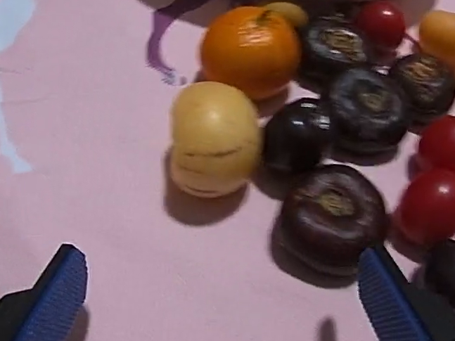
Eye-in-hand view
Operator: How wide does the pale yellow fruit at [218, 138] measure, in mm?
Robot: 31 millimetres
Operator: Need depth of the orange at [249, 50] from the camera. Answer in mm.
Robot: 183 millimetres
